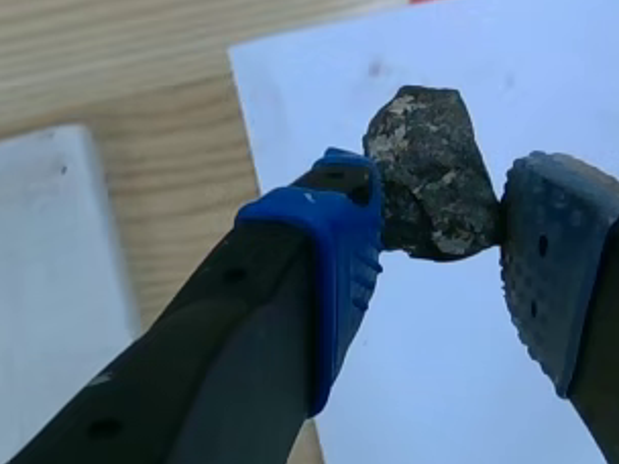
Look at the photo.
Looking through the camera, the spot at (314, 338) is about 12.3 cm away.
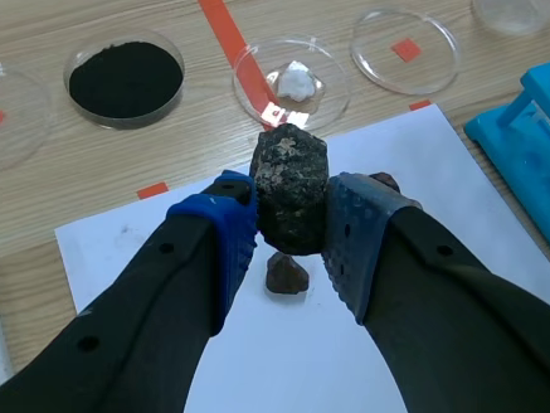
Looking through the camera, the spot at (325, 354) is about 29.4 cm away.
